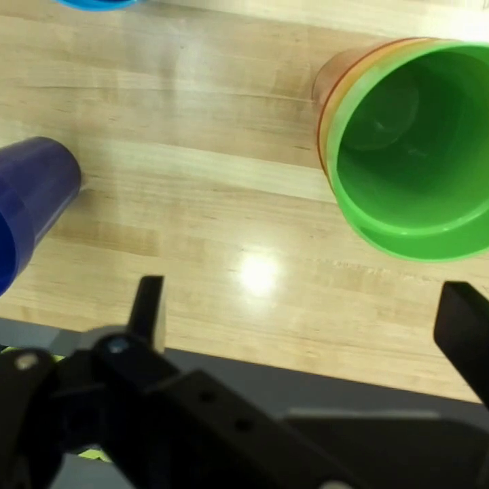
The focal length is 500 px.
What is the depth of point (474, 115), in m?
0.256
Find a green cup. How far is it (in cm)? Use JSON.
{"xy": [446, 143], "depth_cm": 28.8}
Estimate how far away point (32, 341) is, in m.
1.715
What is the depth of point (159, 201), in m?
0.435
